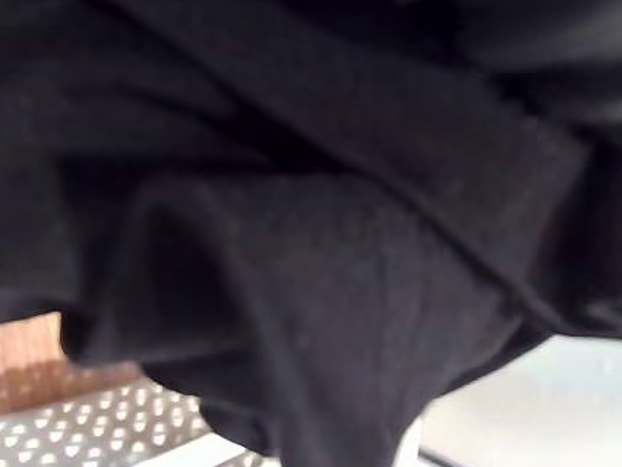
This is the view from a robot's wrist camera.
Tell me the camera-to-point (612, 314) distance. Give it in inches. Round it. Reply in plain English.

3 inches.

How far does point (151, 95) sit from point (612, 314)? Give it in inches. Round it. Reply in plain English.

3 inches

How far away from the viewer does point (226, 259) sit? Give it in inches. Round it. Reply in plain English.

It's roughly 2 inches from the lens.

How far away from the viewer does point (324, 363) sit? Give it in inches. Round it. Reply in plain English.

That's 2 inches.

